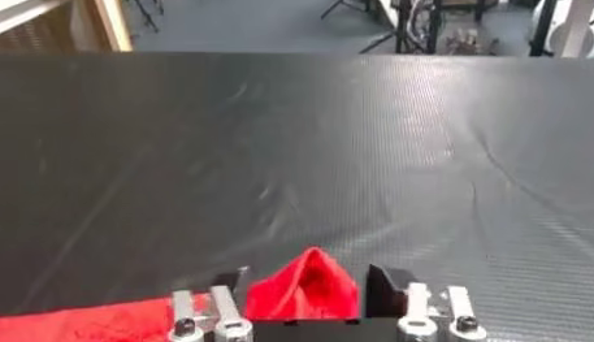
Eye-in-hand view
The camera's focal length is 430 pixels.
Could you check which is nearer to the camera, the spot at pixel (480, 29) or the spot at pixel (442, 268)?
spot at pixel (442, 268)
For the spot at pixel (519, 258) and the spot at pixel (160, 17), whose distance to the camera is larger?
spot at pixel (160, 17)
Report the depth value at the spot at pixel (467, 268). Measure in centimetres. Digits only.
23.2
What is the direct line distance between the spot at pixel (481, 293) and the spot at pixel (519, 258) (centimetres)? Digits only.
3.6
Distance of the spot at pixel (481, 293) from the lens (centimetres)? Digits only.
21.9
How far is it from the spot at pixel (480, 29) over to the spot at pixel (467, 268) (centimetres)? Digits only.
306.3
The spot at pixel (568, 225) — depth (centimetres)? Digits only.
25.3
I need the actual distance from the spot at pixel (568, 225) to the spot at pixel (442, 268), not the on-screen one. Measure in centimetres. Digits only.
8.7
